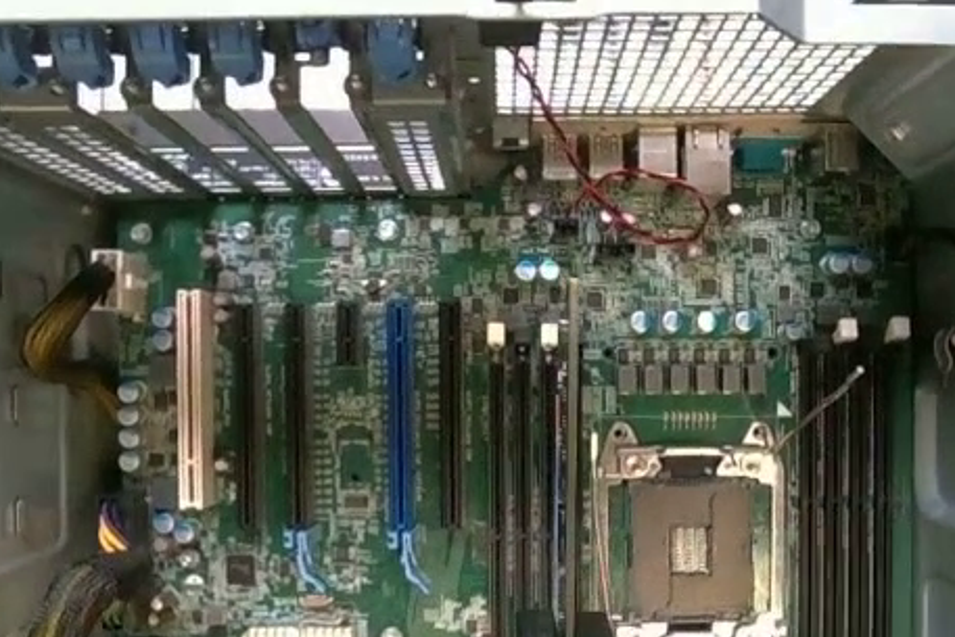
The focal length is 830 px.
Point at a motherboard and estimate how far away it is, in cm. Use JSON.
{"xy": [400, 406], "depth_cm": 32.5}
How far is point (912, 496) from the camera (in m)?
0.33
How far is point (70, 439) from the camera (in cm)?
30.9
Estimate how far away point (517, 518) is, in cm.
33.0
